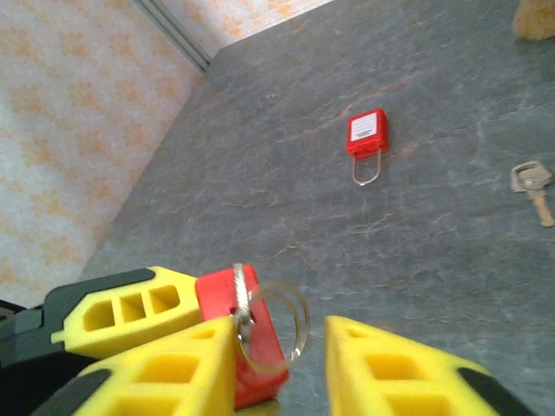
(1) If a vertical line swept across the image from right to left, which would it hit last: the thin metal key @ 531,177 or the lock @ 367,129? Format: JSON
Solution: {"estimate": "the lock"}
(2) To put the lock on the opposite side of the thin metal key @ 531,177 in the camera's view, should it be moved right or left? Format: JSON
Solution: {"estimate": "right"}
(3) In a coordinate system for this image where y increases upward, would the lock get a higher y value than the brown teddy bear? Format: JSON
Solution: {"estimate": "no"}
(4) Compared with the left side of the image, does the right side show more or less of the brown teddy bear? Format: JSON
Solution: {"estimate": "more"}
(5) To push the brown teddy bear out of the shot without it ever being centred, should the camera turn right or left? Format: JSON
Solution: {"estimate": "left"}
